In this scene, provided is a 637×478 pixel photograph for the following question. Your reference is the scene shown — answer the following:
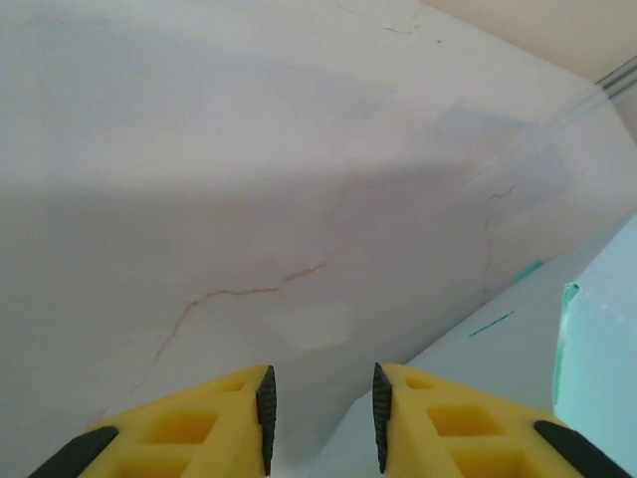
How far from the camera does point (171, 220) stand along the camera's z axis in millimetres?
166

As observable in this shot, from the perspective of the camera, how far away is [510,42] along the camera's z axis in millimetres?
508

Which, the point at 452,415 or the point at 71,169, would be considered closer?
the point at 452,415

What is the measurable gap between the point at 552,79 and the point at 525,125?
0.591 ft

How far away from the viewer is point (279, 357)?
0.166 metres

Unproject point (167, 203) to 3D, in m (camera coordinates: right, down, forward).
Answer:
(-0.065, -0.015, 0.169)

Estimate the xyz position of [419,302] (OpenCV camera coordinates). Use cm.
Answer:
(5.7, 3.6, 22.2)

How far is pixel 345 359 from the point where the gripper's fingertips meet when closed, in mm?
92

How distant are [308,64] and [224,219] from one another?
13.9cm

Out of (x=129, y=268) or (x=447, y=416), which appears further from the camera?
(x=129, y=268)

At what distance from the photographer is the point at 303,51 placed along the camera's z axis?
263 mm

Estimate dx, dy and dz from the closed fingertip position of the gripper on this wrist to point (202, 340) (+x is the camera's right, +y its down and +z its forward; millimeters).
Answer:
(-47, 5, 59)

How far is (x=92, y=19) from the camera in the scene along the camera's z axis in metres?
0.187

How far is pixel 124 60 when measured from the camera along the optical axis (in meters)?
0.187

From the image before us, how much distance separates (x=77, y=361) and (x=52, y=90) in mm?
113

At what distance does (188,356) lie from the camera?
14.8cm

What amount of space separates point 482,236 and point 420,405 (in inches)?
9.34

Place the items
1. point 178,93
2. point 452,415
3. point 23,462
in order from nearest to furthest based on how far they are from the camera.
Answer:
point 452,415, point 23,462, point 178,93

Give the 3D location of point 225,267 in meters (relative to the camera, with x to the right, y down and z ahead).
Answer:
(-0.041, 0.013, 0.170)

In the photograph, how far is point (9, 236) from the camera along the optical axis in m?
0.134

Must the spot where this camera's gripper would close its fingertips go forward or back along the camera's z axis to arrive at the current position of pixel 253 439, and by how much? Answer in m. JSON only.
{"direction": "back", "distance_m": 0.024}

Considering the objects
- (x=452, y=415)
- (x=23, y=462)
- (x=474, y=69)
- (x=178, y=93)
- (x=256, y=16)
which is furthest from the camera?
(x=474, y=69)

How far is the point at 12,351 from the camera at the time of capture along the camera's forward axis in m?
0.122

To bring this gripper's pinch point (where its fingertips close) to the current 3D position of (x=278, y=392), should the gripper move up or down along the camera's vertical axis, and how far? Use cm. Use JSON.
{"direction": "down", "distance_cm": 2.8}

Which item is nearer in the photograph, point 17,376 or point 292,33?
point 17,376

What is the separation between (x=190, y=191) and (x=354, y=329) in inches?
3.99

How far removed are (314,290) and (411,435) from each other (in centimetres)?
13.0
